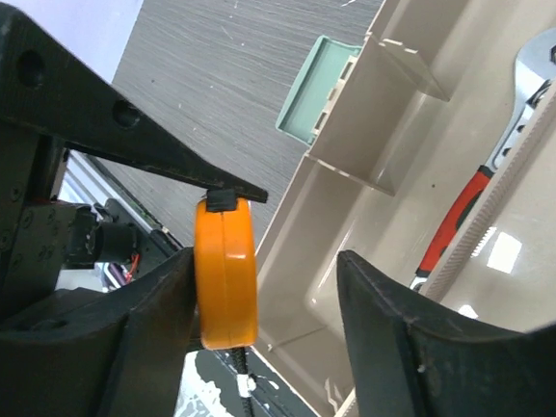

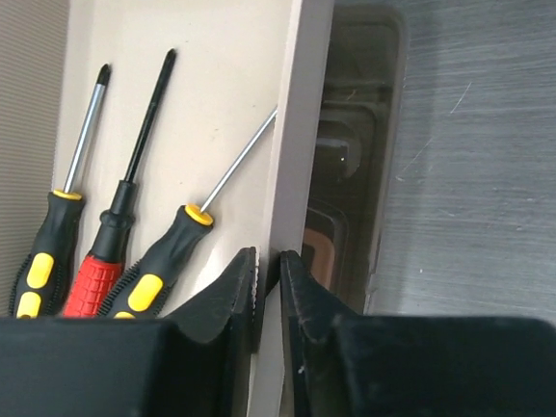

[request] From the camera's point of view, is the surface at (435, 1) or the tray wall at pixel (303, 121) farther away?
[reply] The surface at (435, 1)
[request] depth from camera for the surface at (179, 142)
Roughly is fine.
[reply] 21cm
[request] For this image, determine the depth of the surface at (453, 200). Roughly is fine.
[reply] 31cm
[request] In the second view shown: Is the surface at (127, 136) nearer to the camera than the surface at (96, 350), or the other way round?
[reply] The surface at (96, 350)
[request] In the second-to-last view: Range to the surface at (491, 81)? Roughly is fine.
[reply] 33cm
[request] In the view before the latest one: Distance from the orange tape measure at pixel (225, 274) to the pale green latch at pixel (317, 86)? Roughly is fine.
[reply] 24cm
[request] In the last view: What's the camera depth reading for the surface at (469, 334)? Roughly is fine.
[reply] 3cm
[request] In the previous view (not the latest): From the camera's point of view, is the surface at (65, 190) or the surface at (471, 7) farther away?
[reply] The surface at (65, 190)
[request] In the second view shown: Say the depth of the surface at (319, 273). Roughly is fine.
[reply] 36cm
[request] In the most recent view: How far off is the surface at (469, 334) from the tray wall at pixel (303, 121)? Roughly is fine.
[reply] 12cm
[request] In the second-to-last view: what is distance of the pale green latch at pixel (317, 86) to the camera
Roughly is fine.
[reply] 32cm
